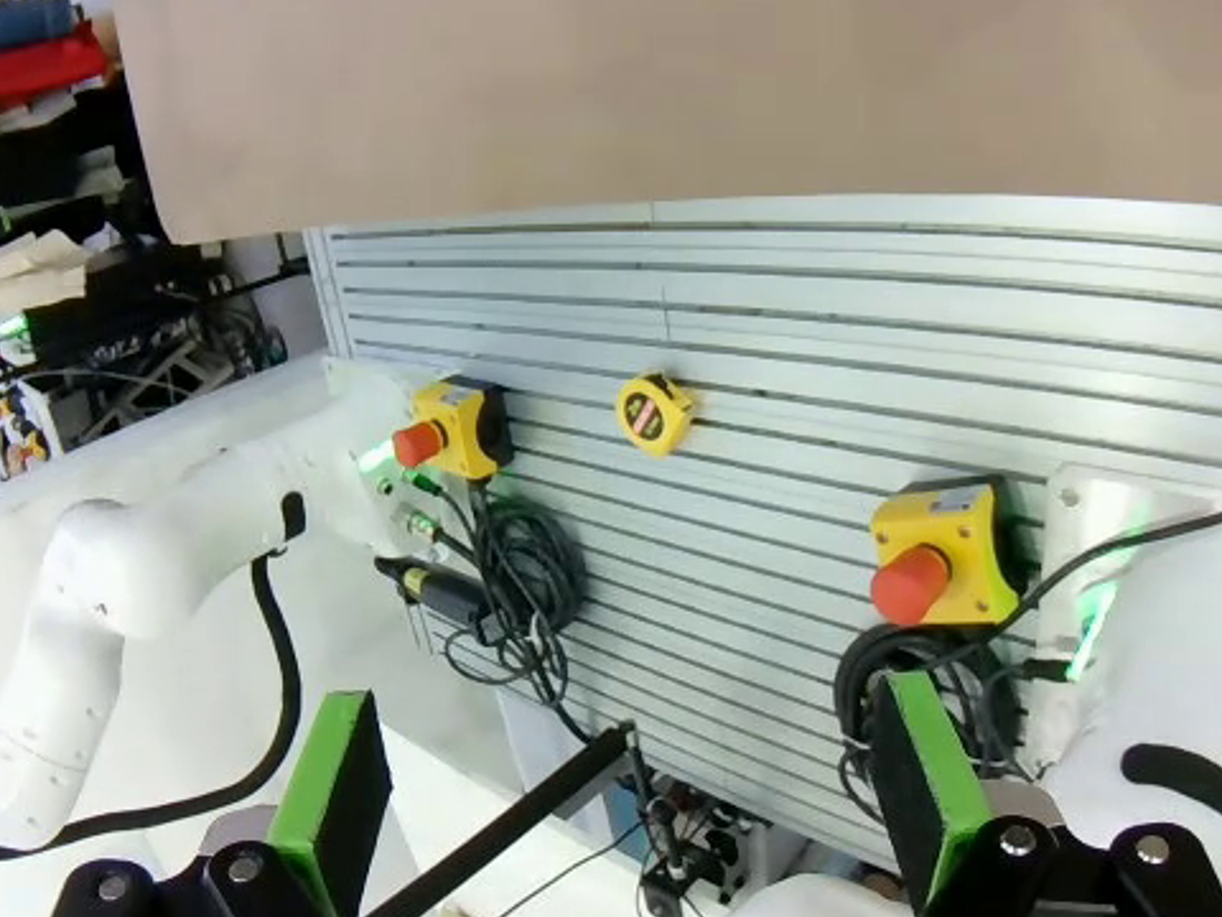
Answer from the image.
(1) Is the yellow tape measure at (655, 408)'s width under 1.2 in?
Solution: Nope.
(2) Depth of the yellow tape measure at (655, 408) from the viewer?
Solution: 28.0 in.
